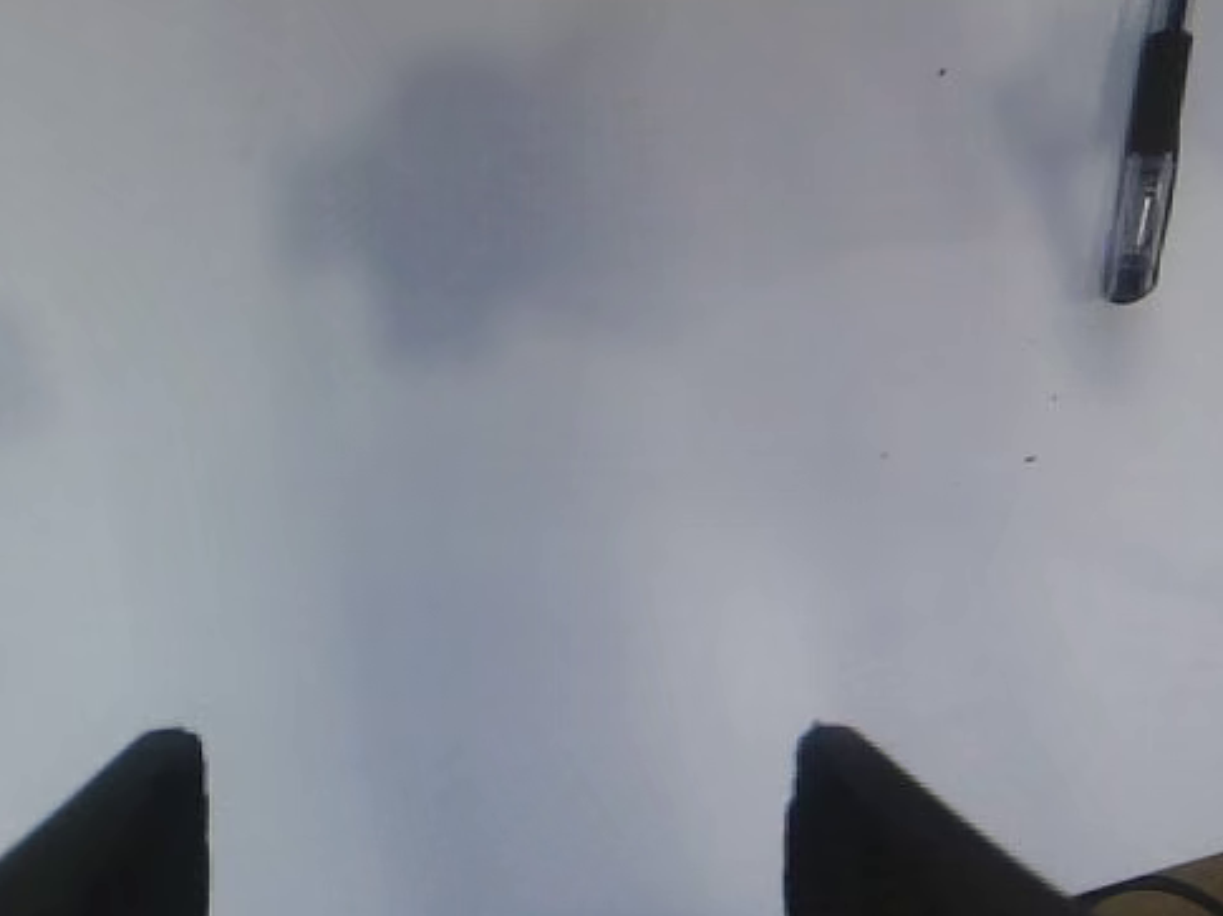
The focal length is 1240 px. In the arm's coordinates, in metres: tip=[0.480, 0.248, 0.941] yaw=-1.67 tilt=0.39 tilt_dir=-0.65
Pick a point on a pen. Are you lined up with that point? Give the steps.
Pen: pixel (1163, 64)
Going straight down, the gripper lands at: (341, 602)
Error right in the picture: about 0.205 m
Error up in the picture: about 0.132 m
Picture right, in the arm's axes = (cos(yaw), sin(yaw)) = (cos(-1.67), sin(-1.67)) = (-0.099, -0.995)
Picture up, in the arm's axes = (-sin(yaw), cos(yaw)) = (0.995, -0.099)
Move = error right * picture right + error up * picture up = 0.205 * (-0.099, -0.995) + 0.132 * (0.995, -0.099) = (0.111, -0.217) m
New position = tip + move = (0.480, 0.248) + (0.111, -0.217) = (0.591, 0.031) m
Length of the move = sqrt(0.111^2 + (-0.217)^2) = 0.244 m
Lined up (within 0.02 m)? 0.244 >= 0.02, so no
